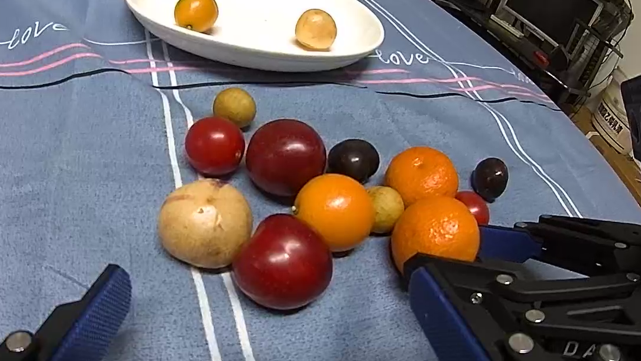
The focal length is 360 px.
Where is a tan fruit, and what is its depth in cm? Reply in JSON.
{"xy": [204, 220], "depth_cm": 14.4}
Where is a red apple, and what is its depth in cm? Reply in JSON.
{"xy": [283, 268], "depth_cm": 13.1}
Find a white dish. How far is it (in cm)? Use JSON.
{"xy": [260, 2], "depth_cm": 38.4}
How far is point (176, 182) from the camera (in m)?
0.187
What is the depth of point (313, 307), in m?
0.150
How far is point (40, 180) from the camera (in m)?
0.165
